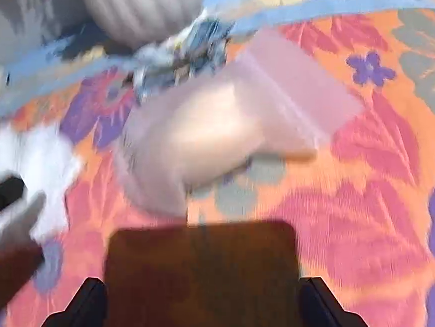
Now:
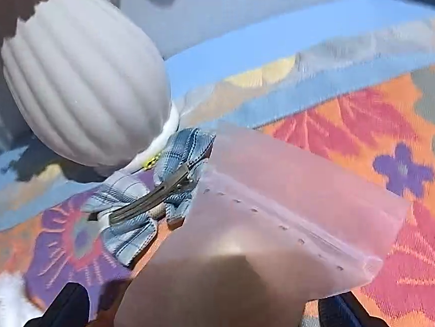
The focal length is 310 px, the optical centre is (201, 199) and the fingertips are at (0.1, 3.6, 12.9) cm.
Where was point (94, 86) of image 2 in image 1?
out of view
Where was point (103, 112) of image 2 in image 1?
[150, 0]
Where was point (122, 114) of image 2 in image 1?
[164, 5]
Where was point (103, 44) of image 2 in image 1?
out of view
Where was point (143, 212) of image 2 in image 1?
[171, 72]
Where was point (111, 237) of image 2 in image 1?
[141, 89]
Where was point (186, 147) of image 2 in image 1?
[208, 31]
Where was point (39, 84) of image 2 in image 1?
out of view
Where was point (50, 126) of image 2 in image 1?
[107, 6]
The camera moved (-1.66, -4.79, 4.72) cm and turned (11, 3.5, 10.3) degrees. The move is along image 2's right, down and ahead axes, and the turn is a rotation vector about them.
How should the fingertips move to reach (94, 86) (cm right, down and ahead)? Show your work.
Same point in image 1: out of view, so can't triangulate
Depth ≈ 15.1 cm
Right of the camera ≈ -5.8 cm
Down from the camera ≈ -6.1 cm
From the fingertips = (right, down, depth) − fingertips = (-5.8, -6.1, 15.1) − (0.1, 3.6, 12.9) = (-5.9, -9.7, 2.2) cm
Between the fingers? no
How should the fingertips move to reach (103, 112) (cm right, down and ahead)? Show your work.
Same point in image 1: (150, 0)
Lens distortion: too large to triangulate
Depth ≈ 15.8 cm
Right of the camera ≈ -5.4 cm
Down from the camera ≈ -4.8 cm
From the fingertips = (right, down, depth) − fingertips = (-5.4, -4.8, 15.8) − (0.1, 3.6, 12.9) = (-5.5, -8.4, 2.9) cm
Between the fingers? no
